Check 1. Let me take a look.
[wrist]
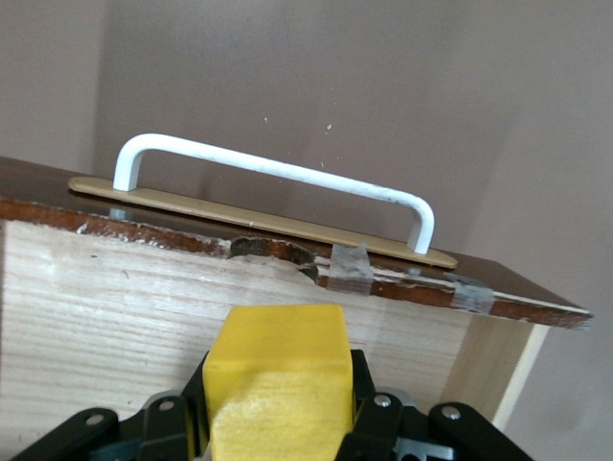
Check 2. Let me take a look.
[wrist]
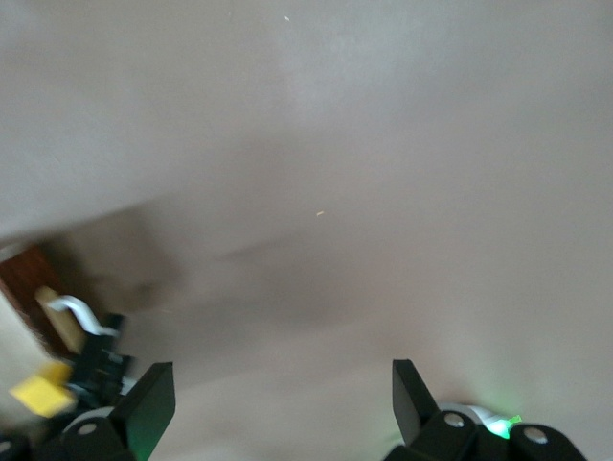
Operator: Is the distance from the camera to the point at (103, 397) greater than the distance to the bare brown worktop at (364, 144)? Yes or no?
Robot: no
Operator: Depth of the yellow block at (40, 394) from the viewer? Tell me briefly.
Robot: Maybe 18.9 inches.
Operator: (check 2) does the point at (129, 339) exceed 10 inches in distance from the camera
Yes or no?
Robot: yes
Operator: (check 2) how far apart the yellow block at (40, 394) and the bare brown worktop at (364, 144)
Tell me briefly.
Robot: It's about 21.8 inches.
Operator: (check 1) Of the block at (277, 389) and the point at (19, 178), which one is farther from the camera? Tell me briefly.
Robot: The more distant is the point at (19, 178).
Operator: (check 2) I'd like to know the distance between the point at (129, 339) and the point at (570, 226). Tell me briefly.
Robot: About 30.5 inches, straight-line.
